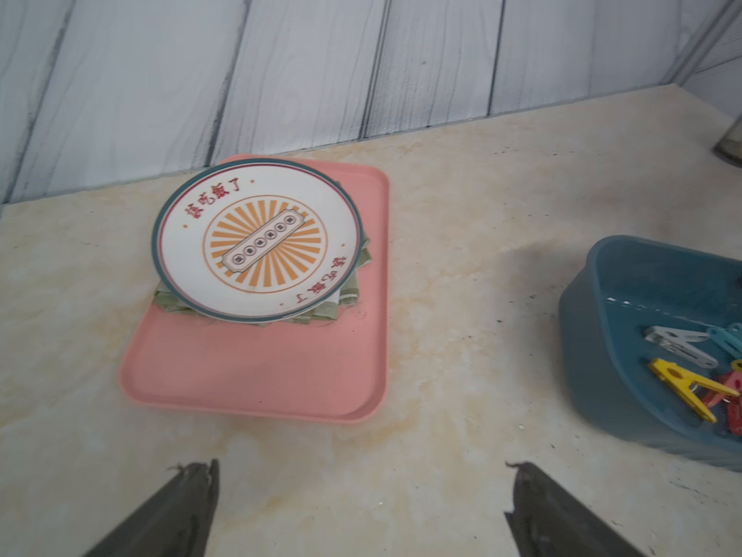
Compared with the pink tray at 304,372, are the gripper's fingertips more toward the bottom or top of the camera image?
bottom
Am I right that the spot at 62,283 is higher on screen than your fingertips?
yes
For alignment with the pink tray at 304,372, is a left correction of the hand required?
yes
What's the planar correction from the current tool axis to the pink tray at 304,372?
3.8 cm to the left and 8.9 cm down
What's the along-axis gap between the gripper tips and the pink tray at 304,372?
~14.7 cm
